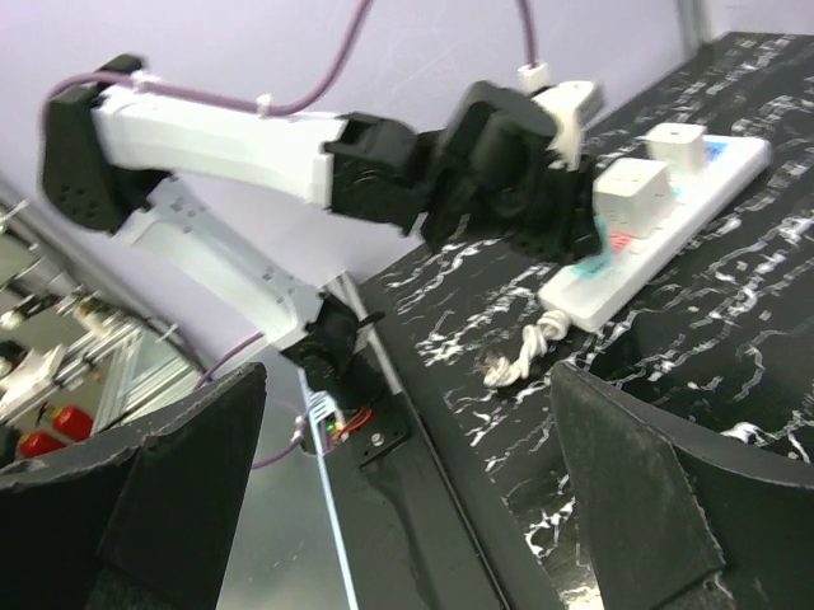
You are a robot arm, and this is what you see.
Q1. Compute the offset of the white power strip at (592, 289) from the fingertips (where they meet when closed) in the camera frame, x right, y up, z forward, in mm.
A1. 193, 42, 378

Q2. How far is the plug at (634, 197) from the fingertips along the camera's axes (x right, y up, z forward)? Express x, y, z in mm as the signed offset from the fingertips to it.
A2. 230, 135, 360

